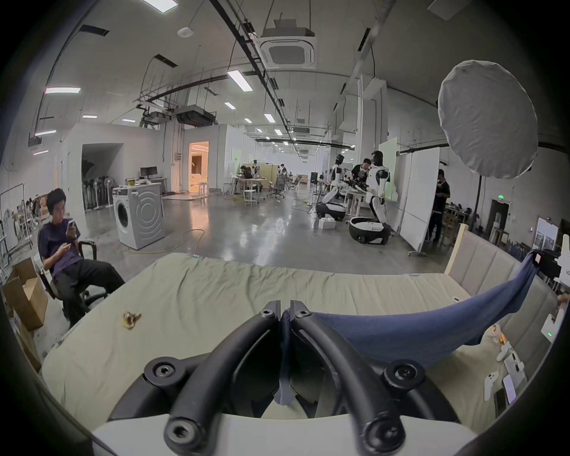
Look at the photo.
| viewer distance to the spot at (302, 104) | 6175 millimetres. |
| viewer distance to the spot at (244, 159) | 6943 millimetres. |
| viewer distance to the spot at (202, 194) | 6033 millimetres. |
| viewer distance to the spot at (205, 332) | 470 millimetres. |
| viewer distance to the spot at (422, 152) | 2131 millimetres. |
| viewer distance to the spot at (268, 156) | 6942 millimetres. |
